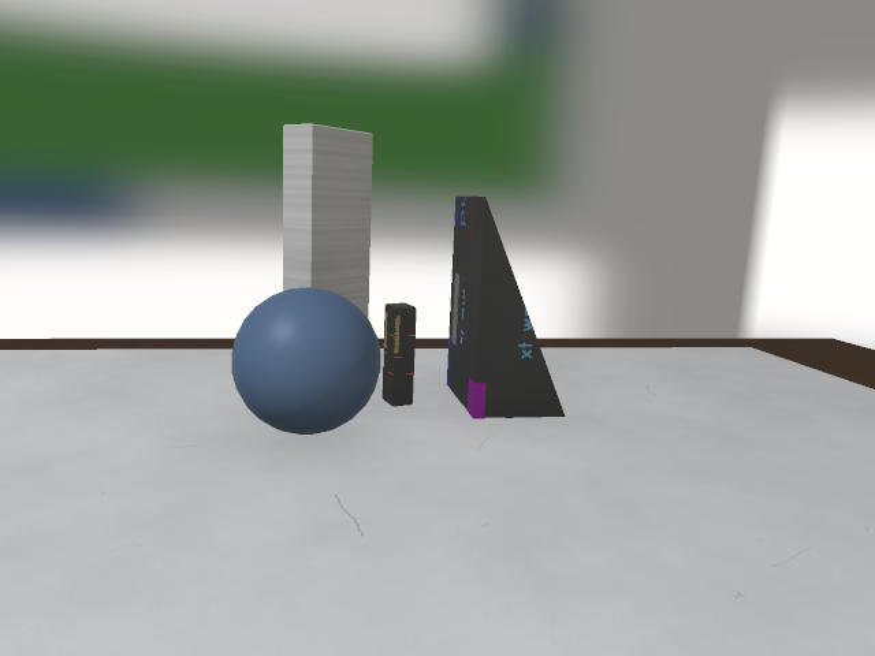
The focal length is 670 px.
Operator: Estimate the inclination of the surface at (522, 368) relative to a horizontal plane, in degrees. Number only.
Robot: 90
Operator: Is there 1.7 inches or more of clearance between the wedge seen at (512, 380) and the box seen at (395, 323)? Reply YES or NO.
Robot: NO.
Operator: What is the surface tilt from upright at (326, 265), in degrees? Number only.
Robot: 0
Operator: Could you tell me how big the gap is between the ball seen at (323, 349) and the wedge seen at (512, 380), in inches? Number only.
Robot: 2.0
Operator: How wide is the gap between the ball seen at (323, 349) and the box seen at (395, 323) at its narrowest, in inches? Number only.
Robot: 0.8
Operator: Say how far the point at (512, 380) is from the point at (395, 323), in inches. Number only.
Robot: 2.6
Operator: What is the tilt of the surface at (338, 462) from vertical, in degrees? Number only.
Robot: 90
